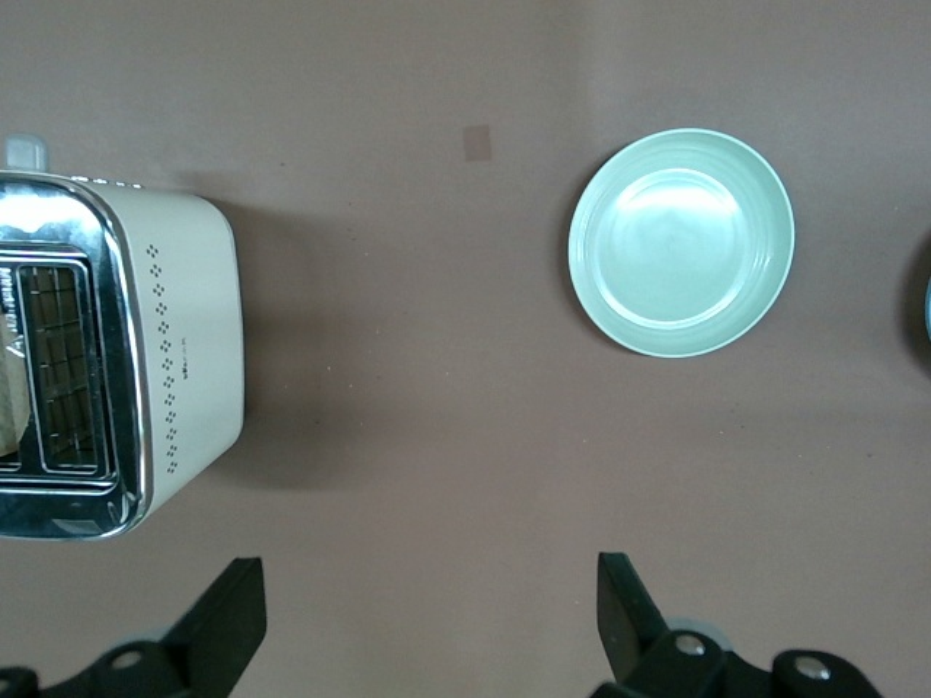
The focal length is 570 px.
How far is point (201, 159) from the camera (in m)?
0.508
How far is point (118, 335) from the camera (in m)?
0.358
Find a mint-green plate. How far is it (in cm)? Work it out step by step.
Pixel: (684, 229)
Edges: (681, 130), (681, 356)
Size in the image = 356 - 130 = 226 px
Physical size ~ 19.8 cm
Distance from the camera = focal length * physical size / size in the image = 570 * 19.8 / 226 = 49.9 cm
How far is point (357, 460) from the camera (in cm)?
56.6
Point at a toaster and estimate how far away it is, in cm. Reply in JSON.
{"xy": [121, 323], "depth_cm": 35.7}
